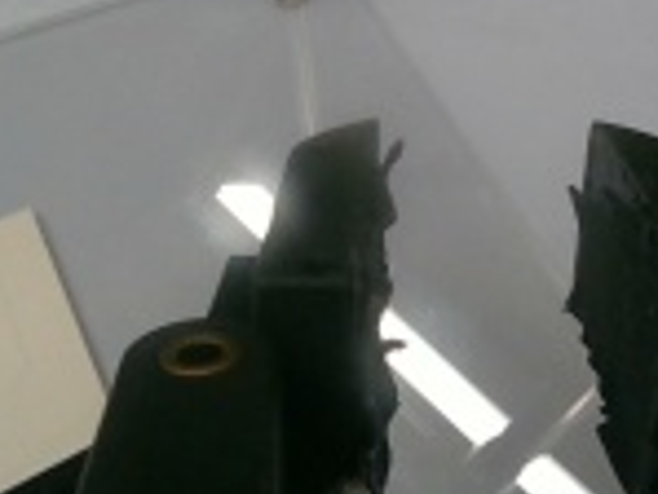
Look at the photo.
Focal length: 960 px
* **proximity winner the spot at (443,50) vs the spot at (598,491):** spot at (598,491)
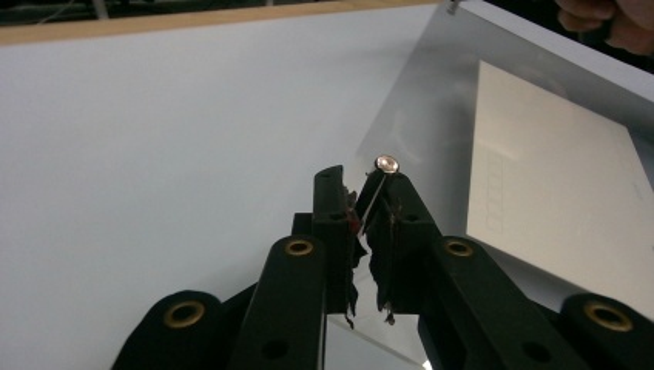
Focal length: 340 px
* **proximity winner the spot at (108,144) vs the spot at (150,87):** spot at (108,144)
